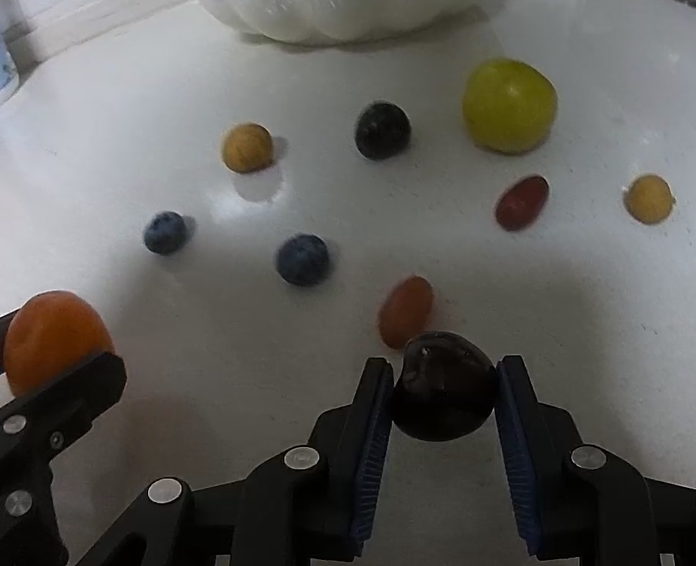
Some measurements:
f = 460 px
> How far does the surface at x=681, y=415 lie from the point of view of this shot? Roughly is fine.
Around 13 centimeters.
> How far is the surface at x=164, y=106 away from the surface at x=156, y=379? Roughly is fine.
Around 22 centimeters.
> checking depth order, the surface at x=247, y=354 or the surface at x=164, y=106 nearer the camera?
The surface at x=247, y=354.
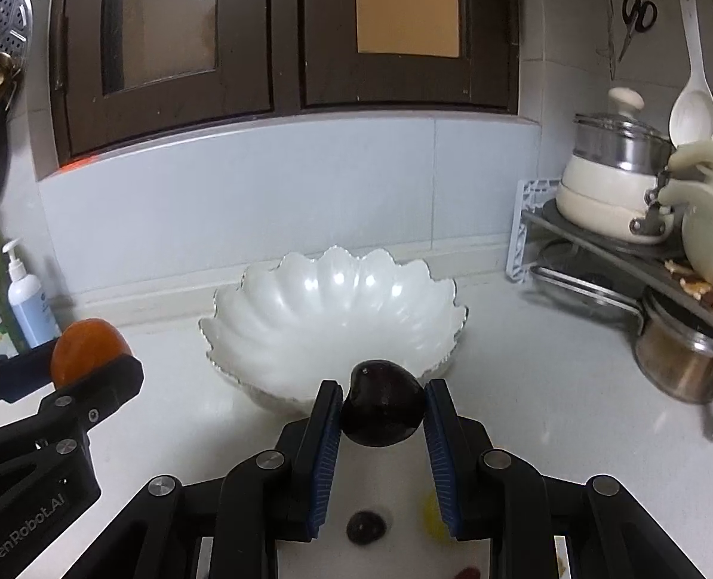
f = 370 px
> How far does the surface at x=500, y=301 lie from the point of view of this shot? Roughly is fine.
Around 51 centimeters.
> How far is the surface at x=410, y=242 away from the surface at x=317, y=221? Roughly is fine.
Around 14 centimeters.
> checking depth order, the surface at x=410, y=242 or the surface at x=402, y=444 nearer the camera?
The surface at x=402, y=444.
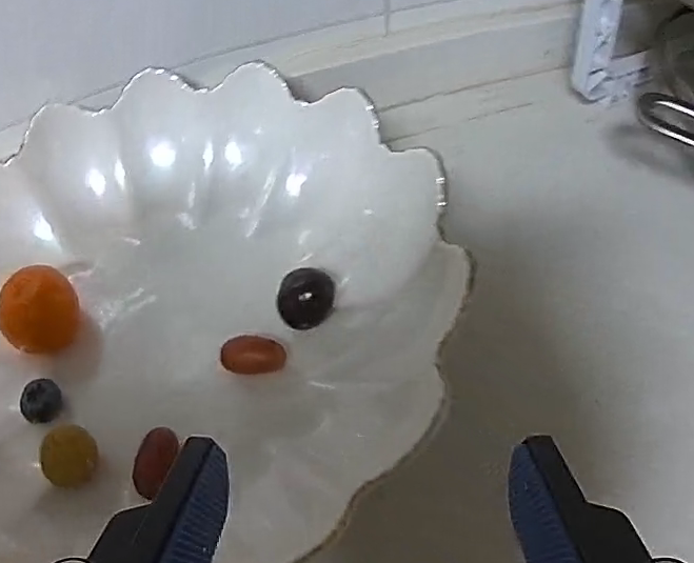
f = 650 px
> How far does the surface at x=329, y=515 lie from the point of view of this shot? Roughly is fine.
Around 20 centimeters.
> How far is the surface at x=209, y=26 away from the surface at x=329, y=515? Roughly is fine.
Around 28 centimeters.
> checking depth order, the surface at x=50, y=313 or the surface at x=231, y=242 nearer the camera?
The surface at x=50, y=313.
